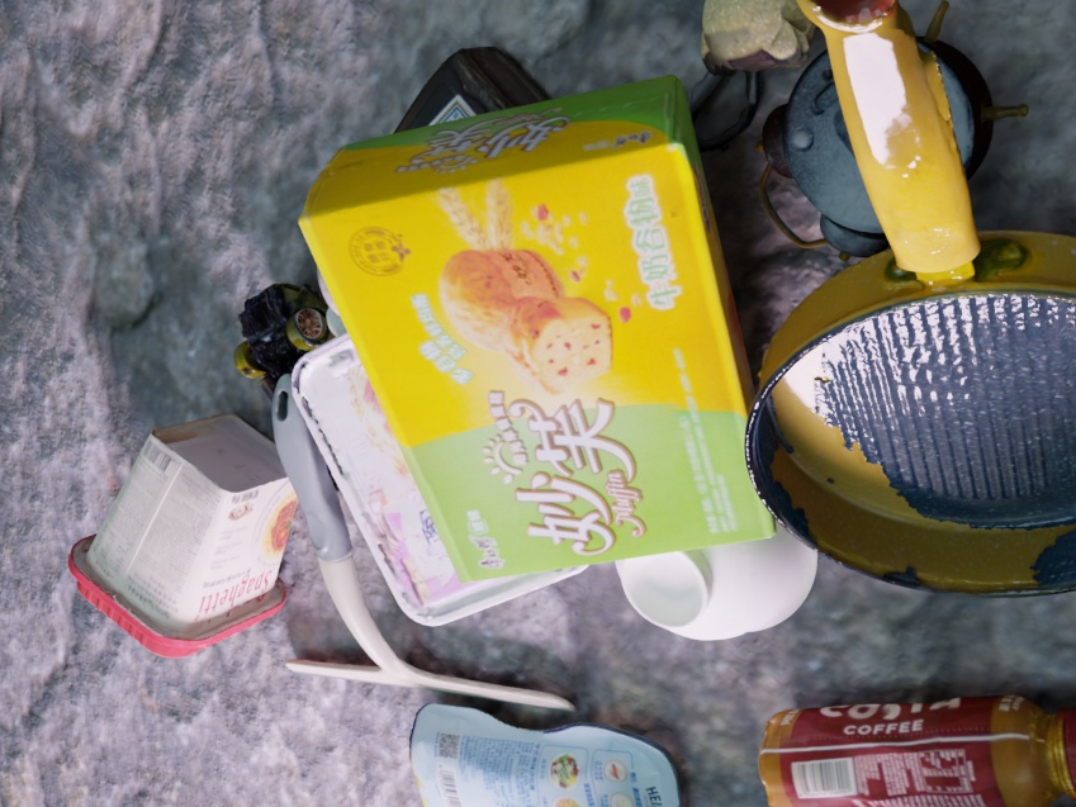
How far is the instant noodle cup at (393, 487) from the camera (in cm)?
66.0
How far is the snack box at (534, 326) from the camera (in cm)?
52.0
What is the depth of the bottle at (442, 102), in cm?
64.1
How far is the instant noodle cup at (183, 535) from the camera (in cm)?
77.0
